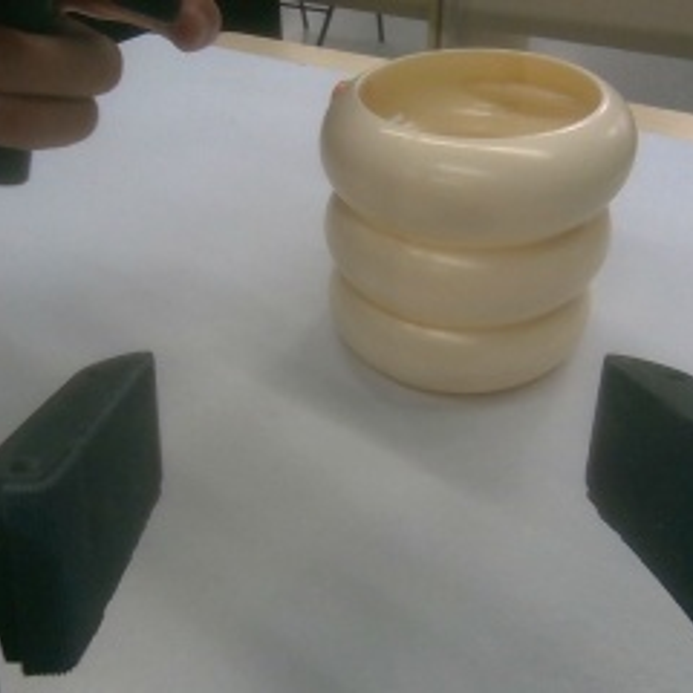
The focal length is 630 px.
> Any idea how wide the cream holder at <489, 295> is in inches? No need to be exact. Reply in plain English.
4 inches wide.
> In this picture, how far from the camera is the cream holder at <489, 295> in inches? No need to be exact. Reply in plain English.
Looks like 8 inches.
